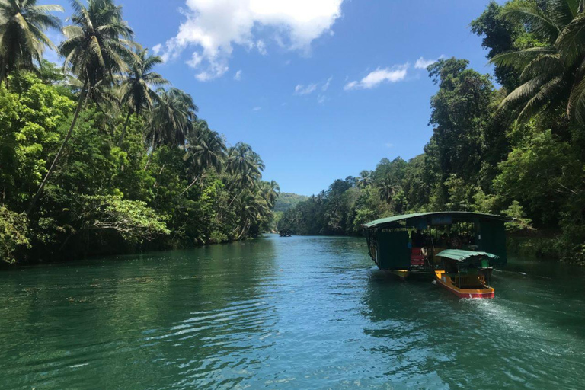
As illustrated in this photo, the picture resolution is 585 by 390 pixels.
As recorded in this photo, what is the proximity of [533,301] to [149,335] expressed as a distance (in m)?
12.6

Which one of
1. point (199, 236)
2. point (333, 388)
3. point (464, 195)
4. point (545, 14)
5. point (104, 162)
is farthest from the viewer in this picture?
point (199, 236)

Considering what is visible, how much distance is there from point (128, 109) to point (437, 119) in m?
36.1

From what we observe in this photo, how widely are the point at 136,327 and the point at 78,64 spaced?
22211 mm

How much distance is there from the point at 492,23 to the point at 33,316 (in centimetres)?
4568

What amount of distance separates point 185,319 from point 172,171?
35825mm

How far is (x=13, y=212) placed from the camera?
2078 centimetres

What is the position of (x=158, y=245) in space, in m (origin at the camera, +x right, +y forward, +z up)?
(-15.63, 41.41, -5.89)

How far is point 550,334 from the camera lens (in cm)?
903

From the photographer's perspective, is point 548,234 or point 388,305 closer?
point 388,305

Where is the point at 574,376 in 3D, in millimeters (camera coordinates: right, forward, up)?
(5209, 6574, -3353)

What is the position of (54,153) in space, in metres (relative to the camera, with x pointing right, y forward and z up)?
(-16.34, 24.45, 2.85)

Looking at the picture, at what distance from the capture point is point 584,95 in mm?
13984

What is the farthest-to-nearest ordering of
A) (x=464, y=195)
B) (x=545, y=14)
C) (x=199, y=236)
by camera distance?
1. (x=199, y=236)
2. (x=464, y=195)
3. (x=545, y=14)

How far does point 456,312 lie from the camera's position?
11.3 m

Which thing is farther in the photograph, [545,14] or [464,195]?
[464,195]

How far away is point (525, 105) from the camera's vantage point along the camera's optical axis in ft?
61.2

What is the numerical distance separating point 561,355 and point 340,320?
5.34m

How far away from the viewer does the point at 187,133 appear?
4850 centimetres

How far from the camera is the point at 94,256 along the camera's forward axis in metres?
31.5

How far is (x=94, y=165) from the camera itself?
26734 mm

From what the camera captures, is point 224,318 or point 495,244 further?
point 495,244

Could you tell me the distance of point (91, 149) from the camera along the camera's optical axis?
2542 cm
